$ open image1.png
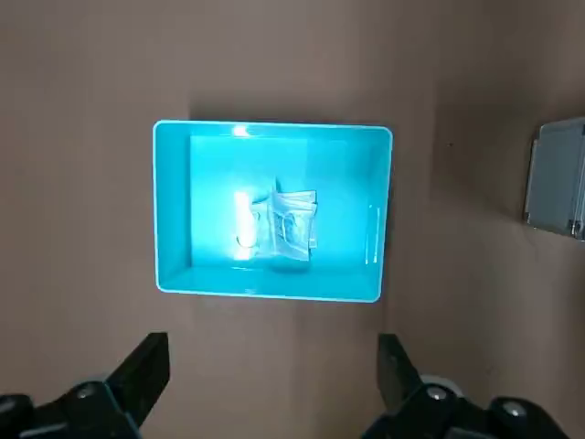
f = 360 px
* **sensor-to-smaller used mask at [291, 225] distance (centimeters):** 58
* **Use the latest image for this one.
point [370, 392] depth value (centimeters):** 63
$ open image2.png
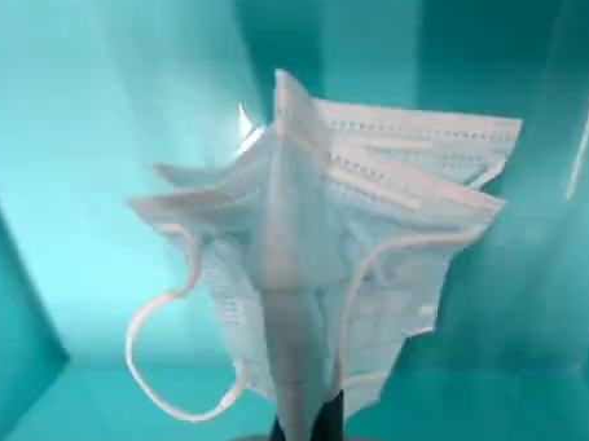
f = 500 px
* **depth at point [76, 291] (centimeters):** 27
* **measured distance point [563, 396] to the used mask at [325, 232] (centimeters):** 20
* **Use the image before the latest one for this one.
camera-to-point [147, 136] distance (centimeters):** 57
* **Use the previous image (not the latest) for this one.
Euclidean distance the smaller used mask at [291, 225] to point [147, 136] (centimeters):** 27
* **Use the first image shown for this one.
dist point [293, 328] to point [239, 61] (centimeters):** 45
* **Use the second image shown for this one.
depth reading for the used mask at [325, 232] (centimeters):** 12
